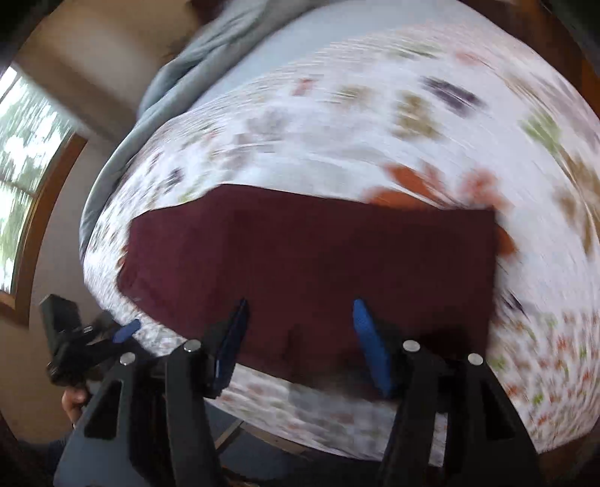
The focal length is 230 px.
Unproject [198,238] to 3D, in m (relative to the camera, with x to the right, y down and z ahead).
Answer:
(-0.146, -0.011, 0.306)

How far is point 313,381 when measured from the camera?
0.19 m

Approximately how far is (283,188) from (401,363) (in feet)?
0.83

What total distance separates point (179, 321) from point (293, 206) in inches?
9.02

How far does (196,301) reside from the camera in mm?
279

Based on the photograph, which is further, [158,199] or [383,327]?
[158,199]

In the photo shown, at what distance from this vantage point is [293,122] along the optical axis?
33.5 cm

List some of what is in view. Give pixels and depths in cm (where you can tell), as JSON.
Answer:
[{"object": "floral bedspread", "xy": [375, 124], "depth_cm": 25.2}, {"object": "grey-blue blanket", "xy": [195, 64], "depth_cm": 77.9}, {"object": "window", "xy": [23, 165]}]

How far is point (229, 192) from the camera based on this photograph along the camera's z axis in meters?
0.31

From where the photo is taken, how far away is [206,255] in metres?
0.29

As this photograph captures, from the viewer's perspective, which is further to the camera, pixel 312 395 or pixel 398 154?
pixel 398 154

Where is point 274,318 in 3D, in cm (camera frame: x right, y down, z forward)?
(-2.6, 7.2, 22.1)

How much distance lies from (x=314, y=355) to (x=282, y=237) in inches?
4.95

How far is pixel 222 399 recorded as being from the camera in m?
0.23

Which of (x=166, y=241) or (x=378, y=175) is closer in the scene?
(x=378, y=175)

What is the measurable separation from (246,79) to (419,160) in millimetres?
666

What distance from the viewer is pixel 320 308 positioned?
0.668 ft

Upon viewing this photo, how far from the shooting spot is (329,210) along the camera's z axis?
0.771 ft
